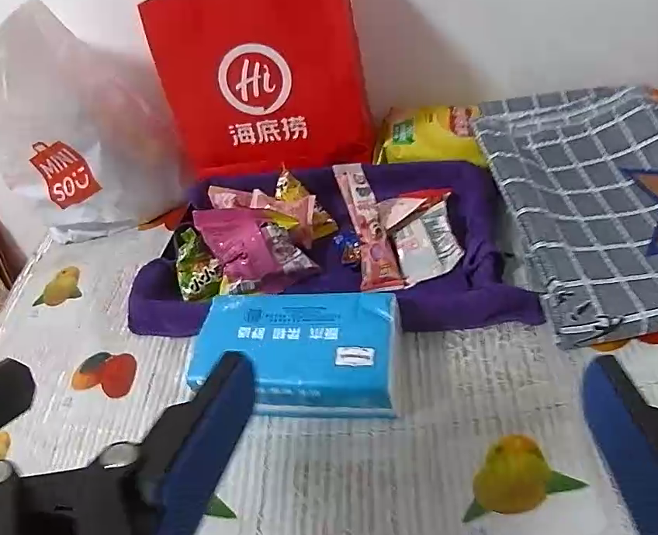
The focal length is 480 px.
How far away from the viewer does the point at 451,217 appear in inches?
18.72

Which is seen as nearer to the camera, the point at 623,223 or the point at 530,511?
the point at 530,511

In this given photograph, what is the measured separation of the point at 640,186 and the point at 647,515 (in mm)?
473

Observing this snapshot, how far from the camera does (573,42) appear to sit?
1.725ft

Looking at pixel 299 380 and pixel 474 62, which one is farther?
pixel 474 62

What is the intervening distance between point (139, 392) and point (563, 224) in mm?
424

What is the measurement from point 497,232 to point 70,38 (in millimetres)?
541

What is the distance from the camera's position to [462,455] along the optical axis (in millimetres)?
311

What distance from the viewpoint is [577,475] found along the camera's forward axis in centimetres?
27.4

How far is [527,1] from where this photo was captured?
1.639 ft

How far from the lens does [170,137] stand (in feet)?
1.929

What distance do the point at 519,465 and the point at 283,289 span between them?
26.7 centimetres

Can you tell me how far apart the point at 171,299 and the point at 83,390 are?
0.438 ft

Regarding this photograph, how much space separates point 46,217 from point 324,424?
1.604 feet

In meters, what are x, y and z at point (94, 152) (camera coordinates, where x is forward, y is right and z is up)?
(0.510, -0.285, 0.128)

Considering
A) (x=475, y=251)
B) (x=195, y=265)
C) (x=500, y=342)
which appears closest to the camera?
(x=500, y=342)

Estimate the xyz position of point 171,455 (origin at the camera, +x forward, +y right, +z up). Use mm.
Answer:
(84, -31, -36)

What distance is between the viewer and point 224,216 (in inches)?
17.85

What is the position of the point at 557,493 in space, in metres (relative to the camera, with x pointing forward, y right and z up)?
(0.269, 0.145, -0.156)

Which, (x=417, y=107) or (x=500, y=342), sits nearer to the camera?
(x=500, y=342)

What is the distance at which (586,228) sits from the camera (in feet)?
1.316

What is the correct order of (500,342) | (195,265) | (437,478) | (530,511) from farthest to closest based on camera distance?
1. (195,265)
2. (500,342)
3. (437,478)
4. (530,511)

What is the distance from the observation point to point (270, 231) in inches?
17.14
